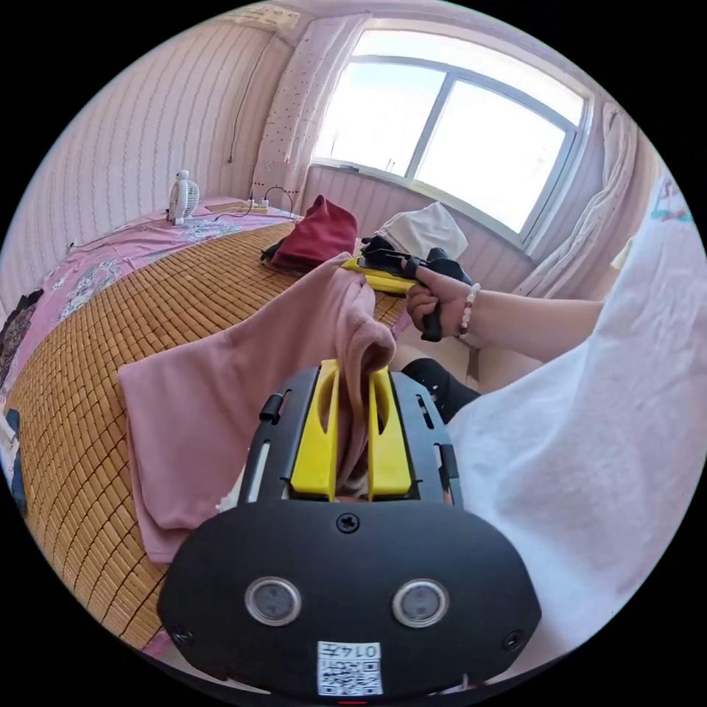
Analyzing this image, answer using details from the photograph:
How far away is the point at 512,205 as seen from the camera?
90.6cm

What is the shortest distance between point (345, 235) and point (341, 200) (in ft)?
3.404

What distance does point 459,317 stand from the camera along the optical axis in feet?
0.843

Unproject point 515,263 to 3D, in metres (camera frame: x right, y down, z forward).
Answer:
(1.018, -0.623, 1.015)

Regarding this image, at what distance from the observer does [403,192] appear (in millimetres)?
1071

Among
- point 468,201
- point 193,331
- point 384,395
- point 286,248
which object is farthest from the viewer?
point 468,201

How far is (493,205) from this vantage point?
0.979m

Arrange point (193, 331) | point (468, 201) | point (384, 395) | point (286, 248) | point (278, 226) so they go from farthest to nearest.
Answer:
point (468, 201), point (278, 226), point (286, 248), point (193, 331), point (384, 395)

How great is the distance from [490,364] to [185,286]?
5.186 feet

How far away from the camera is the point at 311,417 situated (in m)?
0.083

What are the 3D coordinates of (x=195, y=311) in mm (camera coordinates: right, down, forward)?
(-346, -103, 356)

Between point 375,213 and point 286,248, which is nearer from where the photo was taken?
point 286,248

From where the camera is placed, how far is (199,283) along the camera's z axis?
413 millimetres

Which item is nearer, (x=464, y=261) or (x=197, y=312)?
(x=197, y=312)

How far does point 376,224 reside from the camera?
4.184 feet

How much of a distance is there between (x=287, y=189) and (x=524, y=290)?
5.859ft

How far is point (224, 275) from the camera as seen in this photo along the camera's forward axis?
0.459 metres

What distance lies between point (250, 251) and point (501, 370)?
1.387 meters

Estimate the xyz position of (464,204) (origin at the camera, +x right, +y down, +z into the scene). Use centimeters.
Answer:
(72.5, -105.1, 105.1)

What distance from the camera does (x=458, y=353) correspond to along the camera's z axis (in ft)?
4.578

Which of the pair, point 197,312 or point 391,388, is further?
point 197,312

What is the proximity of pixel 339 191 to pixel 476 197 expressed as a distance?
3.182 feet

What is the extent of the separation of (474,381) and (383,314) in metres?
1.043
